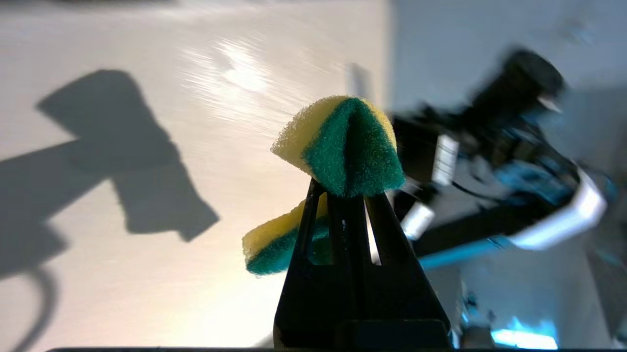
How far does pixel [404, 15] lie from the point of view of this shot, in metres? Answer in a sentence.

Along the camera's viewing axis, pixel [404, 15] is 0.511 m out.

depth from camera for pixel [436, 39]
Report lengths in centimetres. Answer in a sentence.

Looking through the camera, pixel [436, 39] is about 51.6 cm away.

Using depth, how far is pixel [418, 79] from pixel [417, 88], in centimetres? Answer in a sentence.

Measured point to point, pixel [418, 79] and pixel [417, 88] are 1.7 cm apart.

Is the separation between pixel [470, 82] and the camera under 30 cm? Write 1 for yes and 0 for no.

0

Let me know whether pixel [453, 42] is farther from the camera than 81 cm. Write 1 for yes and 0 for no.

0

